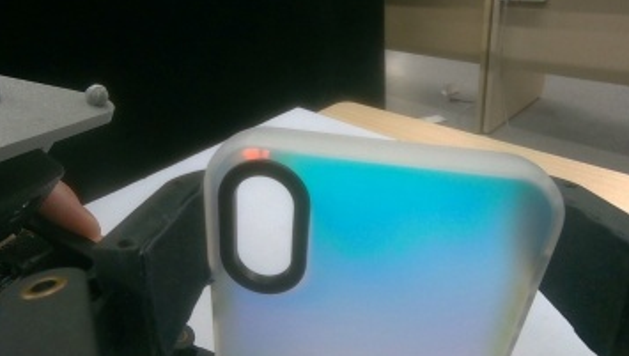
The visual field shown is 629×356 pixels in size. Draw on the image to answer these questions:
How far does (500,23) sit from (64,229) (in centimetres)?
168.5

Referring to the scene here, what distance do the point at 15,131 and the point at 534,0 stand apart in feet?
5.361

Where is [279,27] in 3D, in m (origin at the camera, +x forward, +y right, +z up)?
(1.288, -0.119, 0.508)

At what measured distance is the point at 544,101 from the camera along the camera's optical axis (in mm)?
1946

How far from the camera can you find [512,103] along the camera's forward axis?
1.782 metres

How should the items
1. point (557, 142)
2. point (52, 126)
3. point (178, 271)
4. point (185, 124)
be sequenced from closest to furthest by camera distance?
point (178, 271) < point (52, 126) < point (185, 124) < point (557, 142)

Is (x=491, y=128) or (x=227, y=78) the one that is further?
(x=491, y=128)

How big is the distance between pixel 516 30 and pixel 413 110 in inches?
27.73

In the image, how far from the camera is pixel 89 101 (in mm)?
111

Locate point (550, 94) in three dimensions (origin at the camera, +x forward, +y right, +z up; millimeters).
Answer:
(2002, 1274, 450)

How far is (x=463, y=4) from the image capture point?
1.526 metres

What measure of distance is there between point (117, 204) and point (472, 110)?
1.887 metres

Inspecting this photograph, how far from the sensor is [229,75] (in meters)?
1.130

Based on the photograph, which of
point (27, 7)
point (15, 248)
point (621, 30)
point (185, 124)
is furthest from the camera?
point (621, 30)

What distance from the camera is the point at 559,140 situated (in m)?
1.617

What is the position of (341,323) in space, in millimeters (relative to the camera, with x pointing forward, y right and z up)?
(86, 6, -32)

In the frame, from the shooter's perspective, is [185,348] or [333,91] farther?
[333,91]

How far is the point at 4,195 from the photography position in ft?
0.321

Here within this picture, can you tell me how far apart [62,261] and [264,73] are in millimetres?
1192

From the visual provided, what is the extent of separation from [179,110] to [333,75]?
28.59 inches

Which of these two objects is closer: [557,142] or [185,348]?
[185,348]

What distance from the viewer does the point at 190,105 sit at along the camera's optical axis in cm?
102.8

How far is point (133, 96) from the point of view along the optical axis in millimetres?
883
